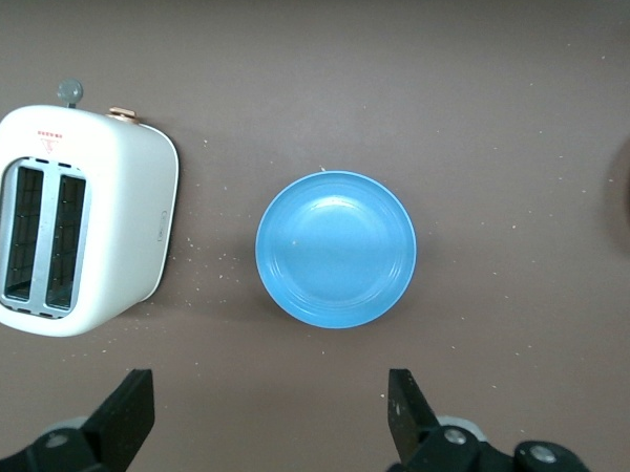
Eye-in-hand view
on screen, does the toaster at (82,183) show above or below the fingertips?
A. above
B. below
A
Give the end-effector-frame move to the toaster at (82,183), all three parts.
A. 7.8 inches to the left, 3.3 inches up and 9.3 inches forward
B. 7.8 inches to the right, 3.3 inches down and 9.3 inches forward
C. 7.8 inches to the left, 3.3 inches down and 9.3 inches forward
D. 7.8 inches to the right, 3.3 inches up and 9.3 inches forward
A
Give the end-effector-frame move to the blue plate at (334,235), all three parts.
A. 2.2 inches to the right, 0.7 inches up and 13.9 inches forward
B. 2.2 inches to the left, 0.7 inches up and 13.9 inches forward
A
